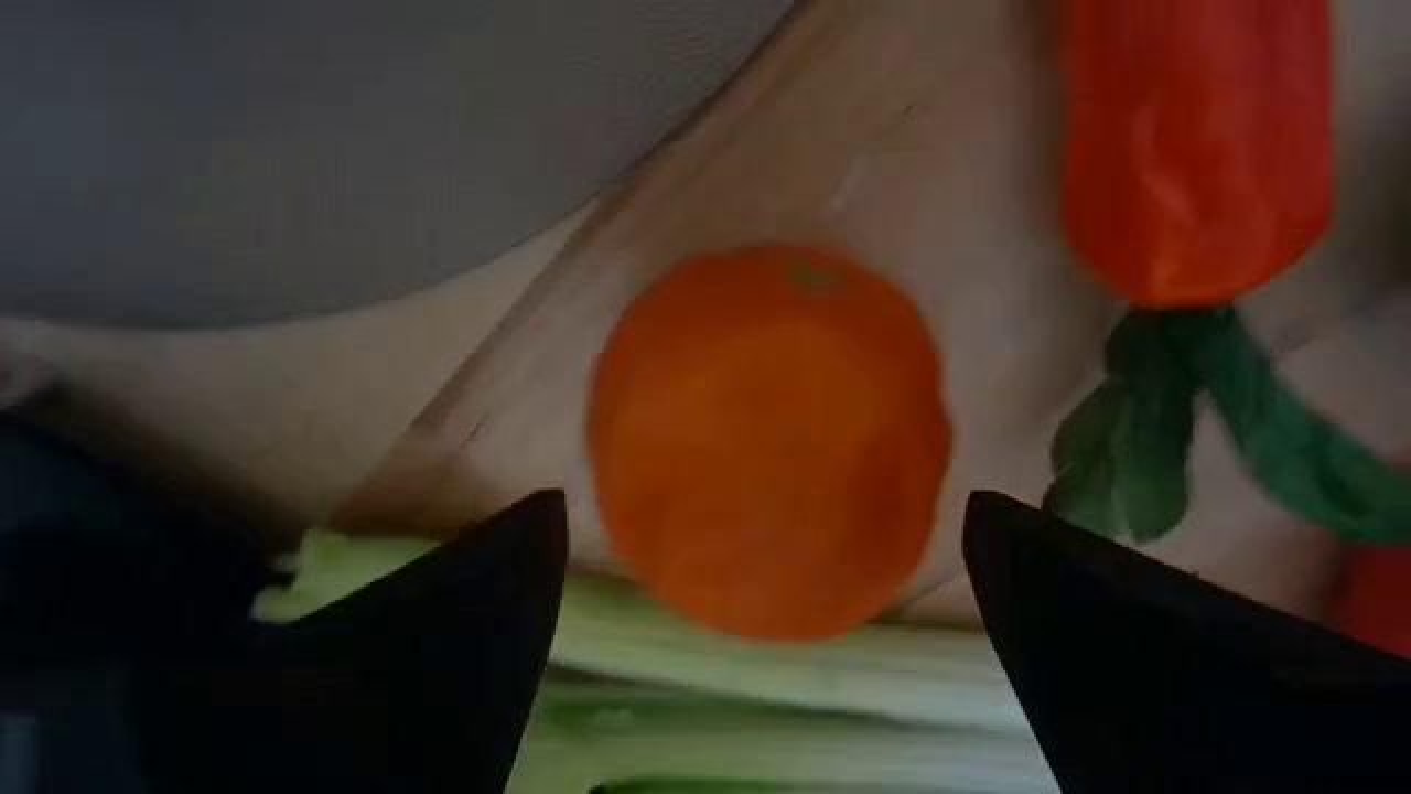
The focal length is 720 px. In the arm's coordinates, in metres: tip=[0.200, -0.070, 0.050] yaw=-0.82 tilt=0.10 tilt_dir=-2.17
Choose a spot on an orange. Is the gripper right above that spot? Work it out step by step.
Orange: pixel (768, 433)
Where the gripper would land: (770, 497)
Gap right in the picture ≈ 0.000 m
Gap up in the picture ≈ 0.010 m
Picture right, in the arm's axes = (cos(yaw), sin(yaw)) = (cos(-0.82), sin(-0.82)) = (0.682, -0.731)
Picture up, in the arm's axes = (-sin(yaw), cos(yaw)) = (0.731, 0.682)
Move = gap right · picture right + gap up · picture up = 0.000 · (0.682, -0.731) + 0.010 · (0.731, 0.682) = (0.007, 0.007) m
Goal = tip + move = (0.200, -0.070) + (0.007, 0.007) = (0.207, -0.063) m
Length of the move = √(0.007² + 0.007²) = 0.010 m
Lined up (within 0.02 m)? 0.010 < 0.02, so yes
